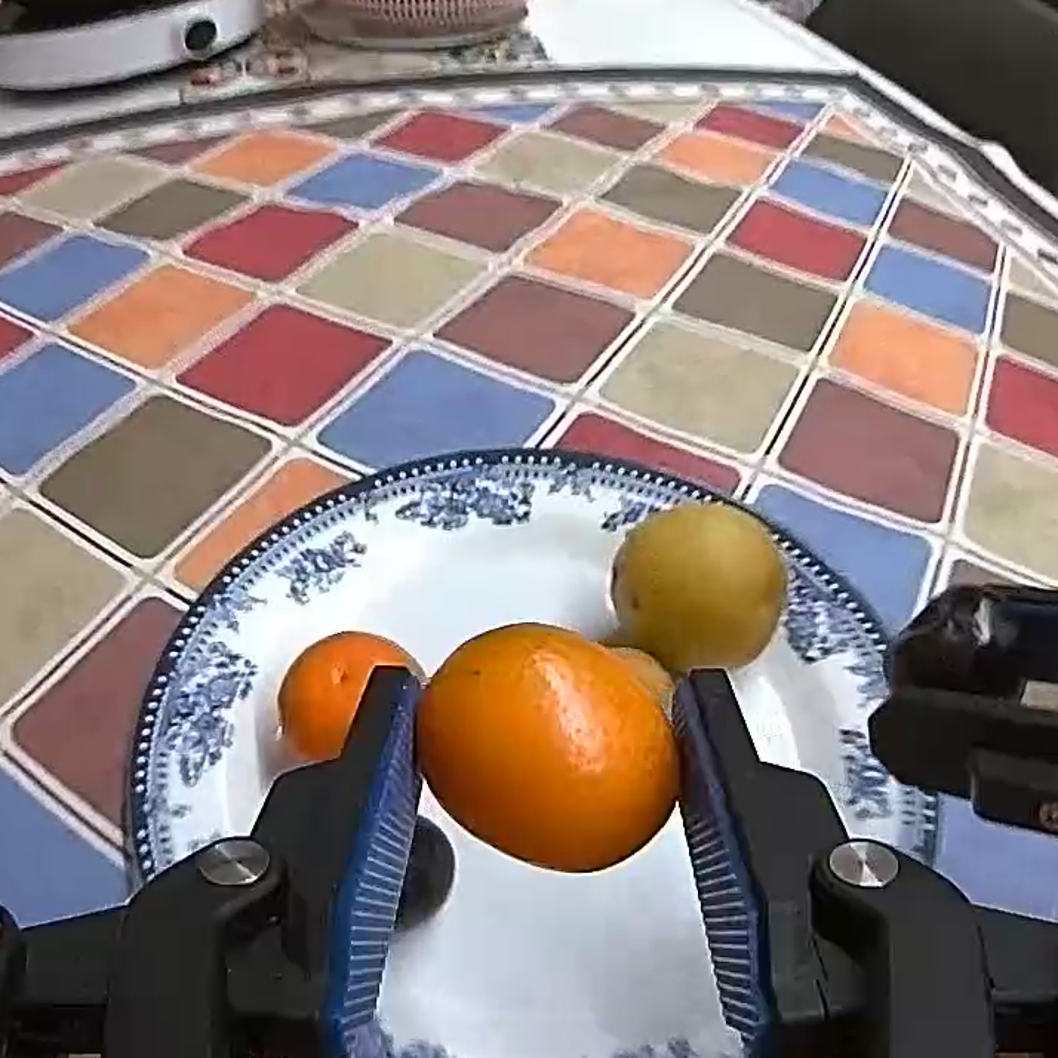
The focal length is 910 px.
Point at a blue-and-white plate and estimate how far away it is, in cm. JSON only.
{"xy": [544, 1017], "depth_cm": 18.4}
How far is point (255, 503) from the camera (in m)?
0.304
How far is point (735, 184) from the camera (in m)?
0.515
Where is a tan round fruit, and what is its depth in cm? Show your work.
Pixel: (701, 577)
Endpoints: (612, 596), (786, 576)
Size in the image = √((786 - 612)² + (596 - 576)²) = 175 px
True size ≈ 4.9 cm
Depth = focal length · true size / size in the image = 910 · 4.9 / 175 = 25.5 cm
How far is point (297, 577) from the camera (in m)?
0.268
